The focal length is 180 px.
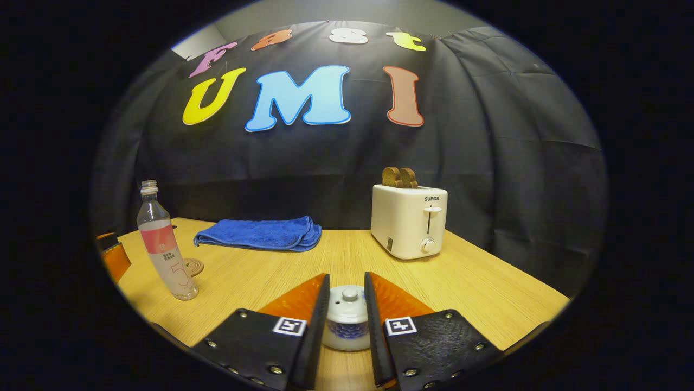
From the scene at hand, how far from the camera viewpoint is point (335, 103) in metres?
0.48

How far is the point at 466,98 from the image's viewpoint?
0.47 m

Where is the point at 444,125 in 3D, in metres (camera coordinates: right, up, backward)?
(0.377, 0.329, -0.541)

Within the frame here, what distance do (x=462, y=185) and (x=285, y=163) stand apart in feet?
2.02

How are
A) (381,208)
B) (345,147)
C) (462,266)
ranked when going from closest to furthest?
(462,266)
(381,208)
(345,147)

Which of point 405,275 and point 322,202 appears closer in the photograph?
point 405,275

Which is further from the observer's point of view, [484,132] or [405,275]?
[484,132]

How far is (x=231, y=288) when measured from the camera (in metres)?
0.21

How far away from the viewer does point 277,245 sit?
38.2cm

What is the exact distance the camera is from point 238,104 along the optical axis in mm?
433

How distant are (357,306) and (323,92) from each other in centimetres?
61.8

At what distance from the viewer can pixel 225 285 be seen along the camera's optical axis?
0.21 metres

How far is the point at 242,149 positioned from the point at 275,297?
0.50 m

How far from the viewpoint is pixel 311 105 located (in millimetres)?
471

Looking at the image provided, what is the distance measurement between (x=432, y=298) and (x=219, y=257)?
441 millimetres

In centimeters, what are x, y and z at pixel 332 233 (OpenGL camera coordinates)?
(-4.9, -12.0, -53.3)

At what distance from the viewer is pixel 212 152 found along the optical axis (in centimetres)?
45.5

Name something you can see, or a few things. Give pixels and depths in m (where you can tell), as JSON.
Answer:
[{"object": "lid knob", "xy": [349, 294], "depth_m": 0.114}, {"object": "wooden table", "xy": [488, 293]}, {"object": "white ceramic teapot", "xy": [347, 320], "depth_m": 0.096}]
